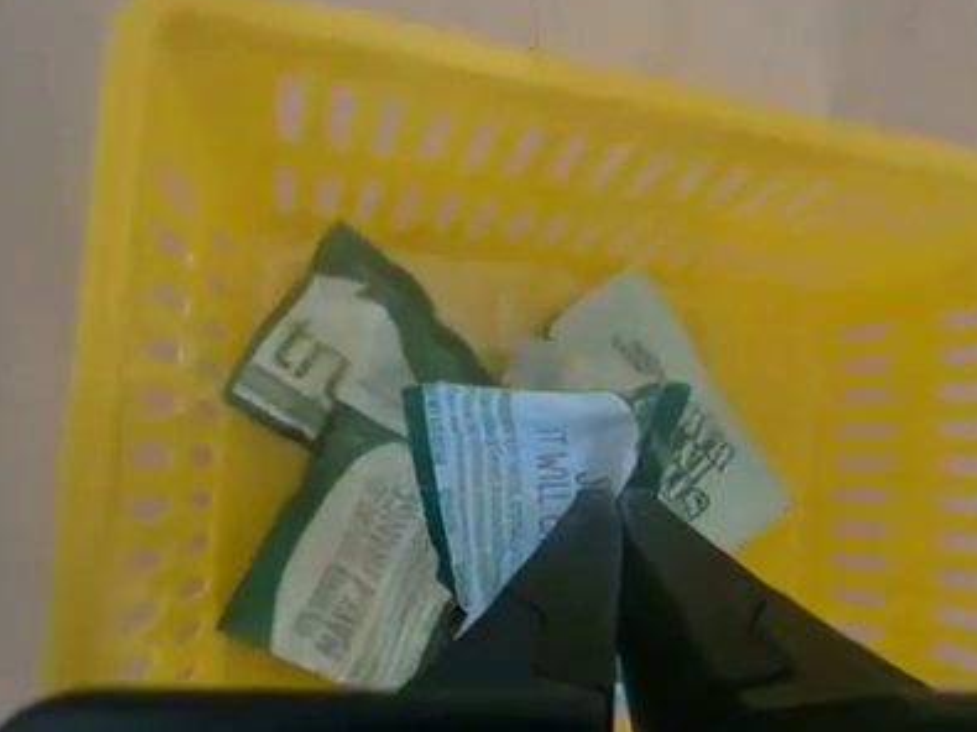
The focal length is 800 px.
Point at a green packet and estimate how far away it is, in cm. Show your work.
Location: (340, 602)
Opposite edges: (279, 515), (448, 608)
Apparent span = sqrt((448 - 279)**2 + (608 - 515)**2) = 193 px
Actual span ~ 3.4 cm
Distance = focal length * actual span / apparent span = 800 * 3.4 / 193 = 14.1 cm
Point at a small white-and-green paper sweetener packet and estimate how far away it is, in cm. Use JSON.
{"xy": [619, 347], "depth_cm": 15.8}
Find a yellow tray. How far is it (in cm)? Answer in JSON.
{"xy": [866, 255], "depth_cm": 15.5}
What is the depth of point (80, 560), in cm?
8.8
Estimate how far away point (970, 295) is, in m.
0.148
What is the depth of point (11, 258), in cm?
13.7
